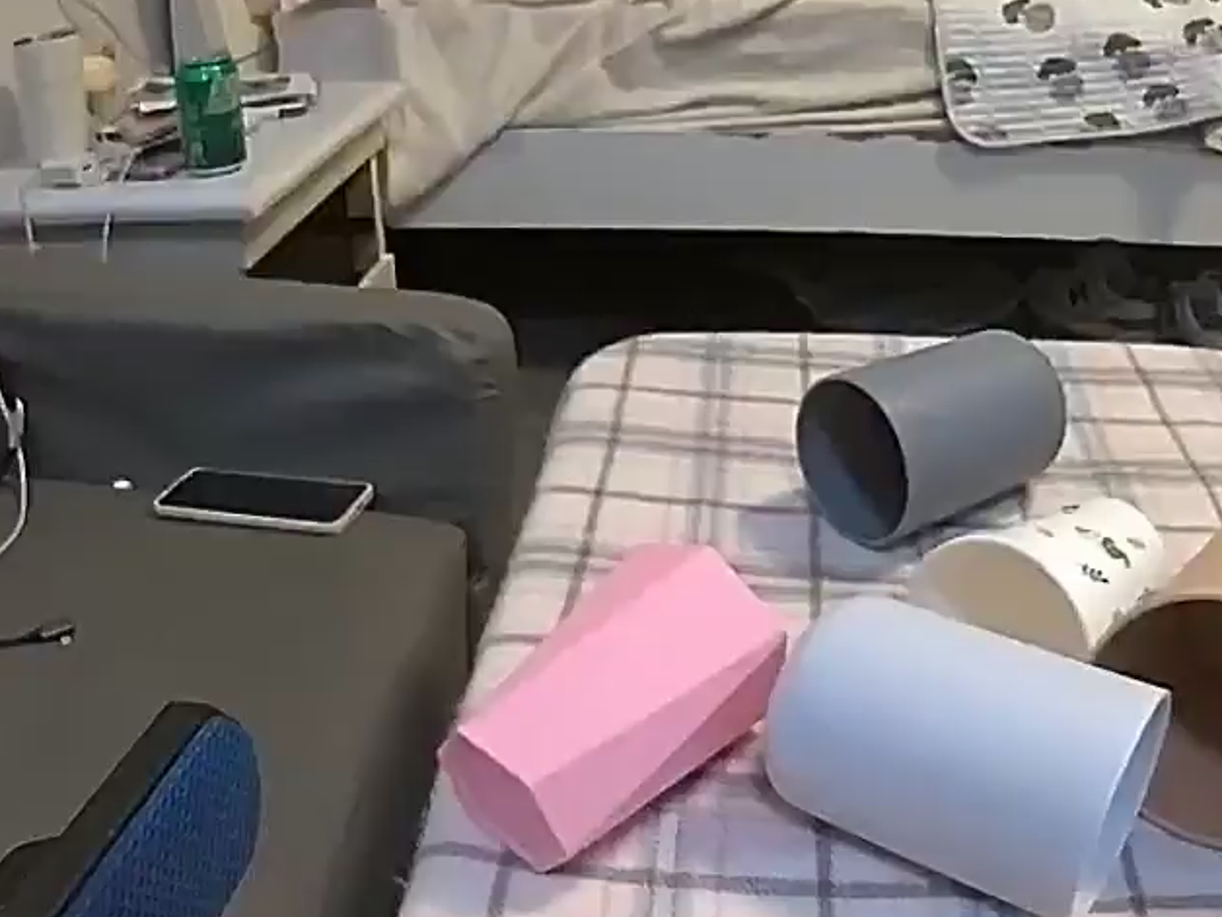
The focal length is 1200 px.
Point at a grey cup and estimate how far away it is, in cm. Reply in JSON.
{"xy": [934, 433], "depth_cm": 46.2}
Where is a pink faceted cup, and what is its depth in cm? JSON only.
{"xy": [606, 729], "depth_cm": 31.9}
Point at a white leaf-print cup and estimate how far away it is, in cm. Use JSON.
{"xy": [1045, 569], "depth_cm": 35.8}
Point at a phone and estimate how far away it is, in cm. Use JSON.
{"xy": [263, 497], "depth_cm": 84.9}
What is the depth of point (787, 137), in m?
1.533
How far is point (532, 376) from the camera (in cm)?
167.3
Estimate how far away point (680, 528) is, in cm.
49.7
